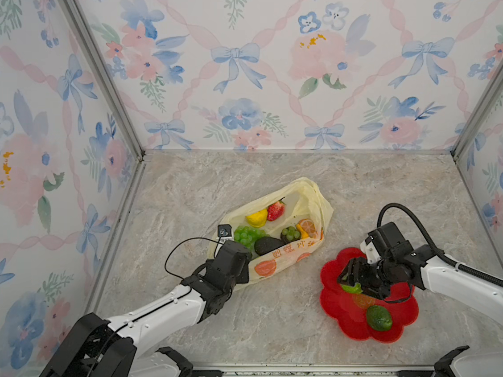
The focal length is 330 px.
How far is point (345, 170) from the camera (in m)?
1.178
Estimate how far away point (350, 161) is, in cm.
120.5
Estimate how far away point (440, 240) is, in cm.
100.1
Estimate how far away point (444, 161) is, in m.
1.209
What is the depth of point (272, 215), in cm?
102.7
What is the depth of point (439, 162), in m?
1.198
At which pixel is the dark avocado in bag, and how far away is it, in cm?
(263, 245), 93.5 cm
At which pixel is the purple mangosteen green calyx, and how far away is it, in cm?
(290, 234), 94.9 cm
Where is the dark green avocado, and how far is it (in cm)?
(377, 315), 80.2 cm
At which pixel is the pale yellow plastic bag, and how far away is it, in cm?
(276, 231), 101.8 cm
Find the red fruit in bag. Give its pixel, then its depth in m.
(275, 211), 1.020 m
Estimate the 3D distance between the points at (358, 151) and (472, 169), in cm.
40.0
